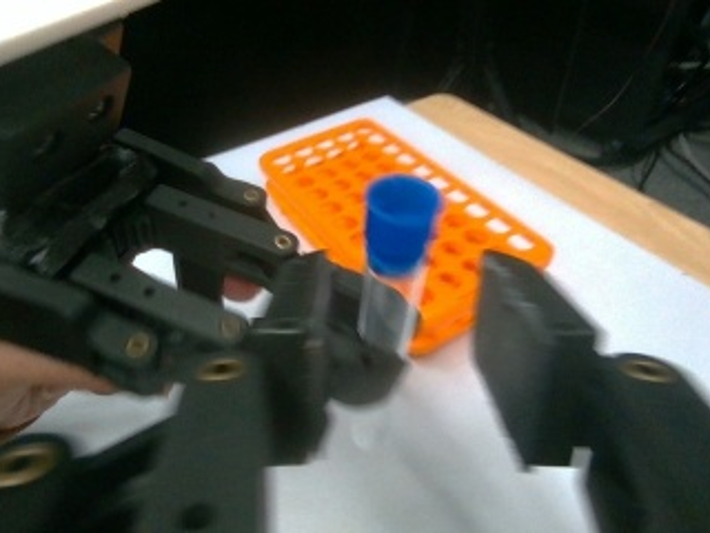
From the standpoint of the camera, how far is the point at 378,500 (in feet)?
0.862

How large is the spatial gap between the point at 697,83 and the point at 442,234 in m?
1.684

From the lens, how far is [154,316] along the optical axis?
12.0 centimetres

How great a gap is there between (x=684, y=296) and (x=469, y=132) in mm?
309

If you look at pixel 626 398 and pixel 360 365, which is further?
pixel 360 365

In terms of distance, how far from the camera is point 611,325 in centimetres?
34.0

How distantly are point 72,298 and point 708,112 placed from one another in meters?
2.126

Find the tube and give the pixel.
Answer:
(387,309)

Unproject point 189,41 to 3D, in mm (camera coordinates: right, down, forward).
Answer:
(-325, -443, 942)

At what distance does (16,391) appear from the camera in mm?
157

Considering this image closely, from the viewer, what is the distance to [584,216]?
42.8cm

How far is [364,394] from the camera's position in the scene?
127 millimetres

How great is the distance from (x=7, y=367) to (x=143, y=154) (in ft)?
0.244

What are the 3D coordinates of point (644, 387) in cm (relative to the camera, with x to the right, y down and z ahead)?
(3.9, 1.6, 6.4)

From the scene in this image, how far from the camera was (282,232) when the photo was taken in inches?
5.97

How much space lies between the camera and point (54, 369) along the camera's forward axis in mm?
139

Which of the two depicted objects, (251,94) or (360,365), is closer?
(360,365)

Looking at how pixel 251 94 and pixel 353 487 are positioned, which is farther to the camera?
pixel 251 94
